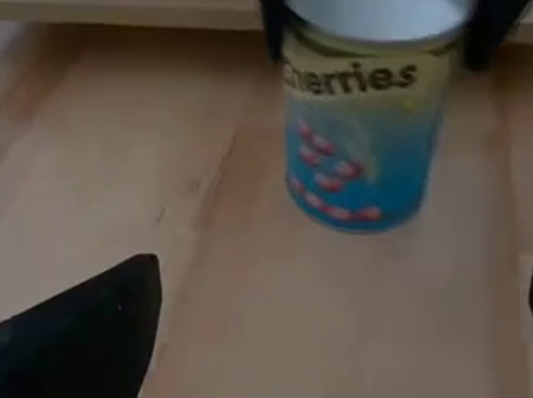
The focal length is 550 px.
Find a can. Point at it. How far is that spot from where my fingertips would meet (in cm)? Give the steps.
Where the fingertips would meet: at (358, 288), depth ≈ 11.0 cm
Can: at (377, 0), depth ≈ 18.5 cm
Forward = object depth - fingertip depth = 18.5 - 11.0 = 7.5 cm
Right of the fingertips ≈ 1.4 cm
Down from the fingertips ≈ -8.5 cm
Straight-line distance = √(forward² + right² + down²) = √(7.5² + 1.4² + (-8.5)²) = 11.4 cm
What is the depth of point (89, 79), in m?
0.31
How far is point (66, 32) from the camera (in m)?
0.34
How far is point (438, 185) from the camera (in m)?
0.26
